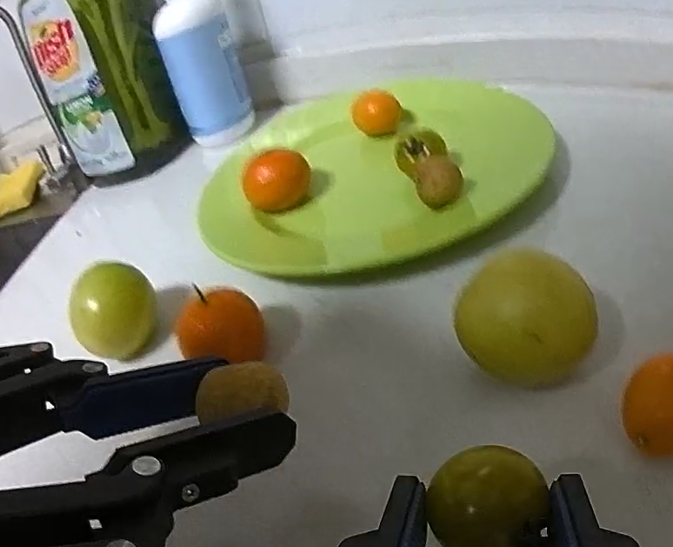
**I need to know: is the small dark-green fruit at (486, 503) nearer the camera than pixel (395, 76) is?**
yes

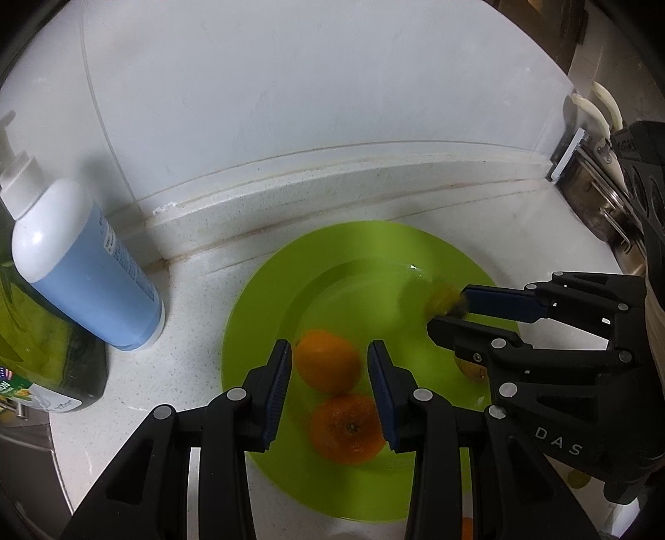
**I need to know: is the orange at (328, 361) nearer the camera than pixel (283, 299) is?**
yes

